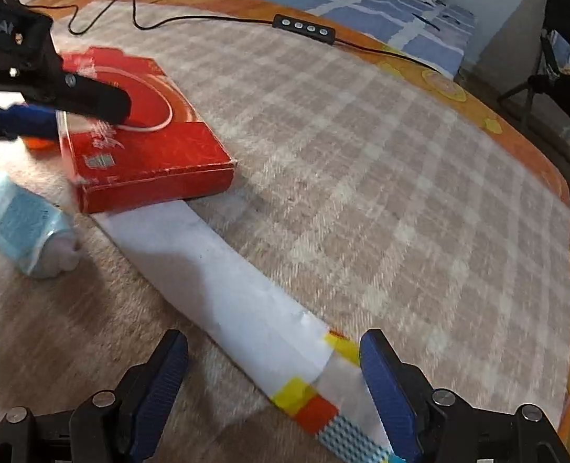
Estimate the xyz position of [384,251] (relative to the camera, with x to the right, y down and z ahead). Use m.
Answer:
(0.052, 0.010, 0.163)

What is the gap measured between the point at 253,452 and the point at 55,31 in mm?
493

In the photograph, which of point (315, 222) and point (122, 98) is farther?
point (315, 222)

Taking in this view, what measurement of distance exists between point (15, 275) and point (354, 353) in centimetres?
16.3

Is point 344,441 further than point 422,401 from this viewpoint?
Yes

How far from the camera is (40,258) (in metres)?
0.11

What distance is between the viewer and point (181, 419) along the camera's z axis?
4.07 inches

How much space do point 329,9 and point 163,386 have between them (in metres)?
0.60

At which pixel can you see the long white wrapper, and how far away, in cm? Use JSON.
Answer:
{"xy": [228, 290], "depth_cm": 12.3}

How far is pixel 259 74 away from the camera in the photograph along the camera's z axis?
23.8cm

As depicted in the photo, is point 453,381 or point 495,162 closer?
point 453,381

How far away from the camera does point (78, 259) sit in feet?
0.42

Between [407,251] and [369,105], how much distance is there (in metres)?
0.13

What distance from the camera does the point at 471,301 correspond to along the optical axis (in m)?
0.16

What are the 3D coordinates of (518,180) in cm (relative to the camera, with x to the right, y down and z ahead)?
(20.7, -4.9, 22.9)

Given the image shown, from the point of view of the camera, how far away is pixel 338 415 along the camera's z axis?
0.341 feet

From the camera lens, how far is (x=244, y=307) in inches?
4.70

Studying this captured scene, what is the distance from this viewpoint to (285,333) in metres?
0.12
